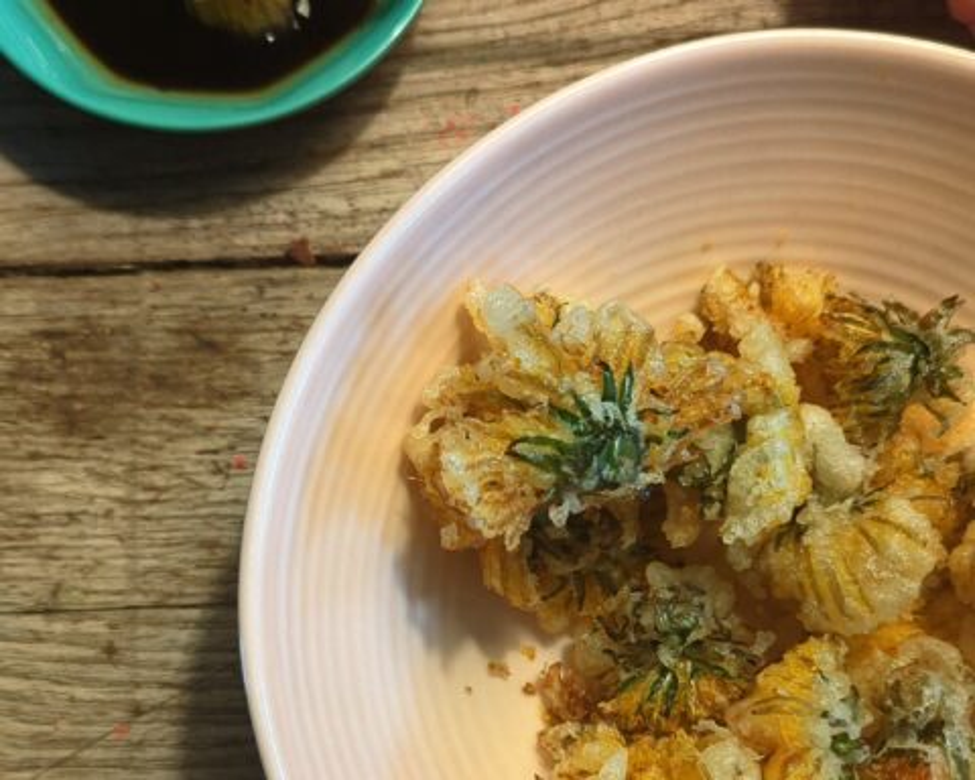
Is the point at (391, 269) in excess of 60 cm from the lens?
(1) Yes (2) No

(2)

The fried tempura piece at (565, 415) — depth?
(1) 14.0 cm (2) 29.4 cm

(2)

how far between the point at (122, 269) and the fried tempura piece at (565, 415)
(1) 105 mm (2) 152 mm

(1)

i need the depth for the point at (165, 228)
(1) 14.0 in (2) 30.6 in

(1)

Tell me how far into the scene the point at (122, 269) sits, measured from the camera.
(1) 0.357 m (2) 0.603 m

(1)

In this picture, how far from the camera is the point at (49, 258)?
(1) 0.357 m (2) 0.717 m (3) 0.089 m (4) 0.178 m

(1)

